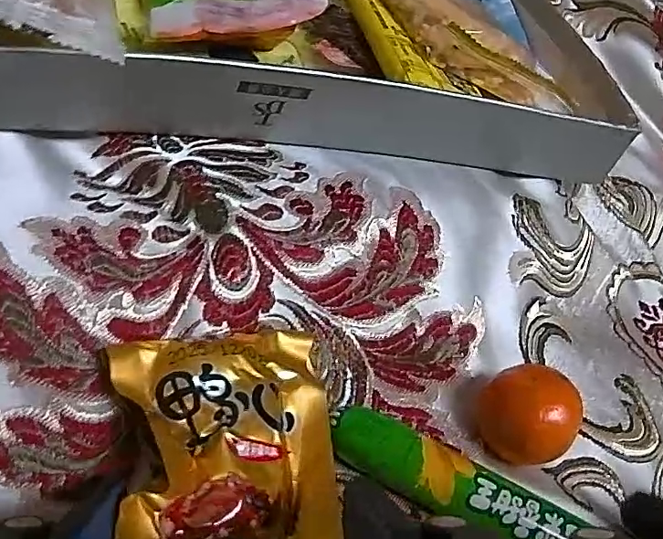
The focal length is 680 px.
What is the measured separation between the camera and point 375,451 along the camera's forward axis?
0.573ft

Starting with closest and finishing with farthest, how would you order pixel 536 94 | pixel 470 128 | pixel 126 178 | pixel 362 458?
pixel 362 458 < pixel 126 178 < pixel 470 128 < pixel 536 94

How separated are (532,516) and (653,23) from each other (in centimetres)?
34.2

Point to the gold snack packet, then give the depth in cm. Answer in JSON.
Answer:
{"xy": [231, 510], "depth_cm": 13.4}

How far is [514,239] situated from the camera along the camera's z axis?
0.25 meters

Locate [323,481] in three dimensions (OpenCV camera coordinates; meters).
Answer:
(-0.001, 0.046, 0.142)

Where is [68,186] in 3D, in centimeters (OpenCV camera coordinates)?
(-7.8, -2.6, 19.2)

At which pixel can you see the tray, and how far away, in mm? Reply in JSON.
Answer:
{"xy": [140, 108], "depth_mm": 207}

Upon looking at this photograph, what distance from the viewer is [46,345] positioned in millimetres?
155

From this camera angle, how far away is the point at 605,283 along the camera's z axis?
283 mm

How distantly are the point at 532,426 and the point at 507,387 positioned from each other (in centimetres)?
1.5

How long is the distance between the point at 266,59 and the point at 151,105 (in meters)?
0.07

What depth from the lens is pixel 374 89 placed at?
0.22 meters

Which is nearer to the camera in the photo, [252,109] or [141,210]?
[141,210]

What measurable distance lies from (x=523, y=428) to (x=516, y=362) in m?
0.04

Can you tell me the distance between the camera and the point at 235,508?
13.4cm

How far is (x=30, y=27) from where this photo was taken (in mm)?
166

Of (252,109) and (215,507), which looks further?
(252,109)

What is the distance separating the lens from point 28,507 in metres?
0.13
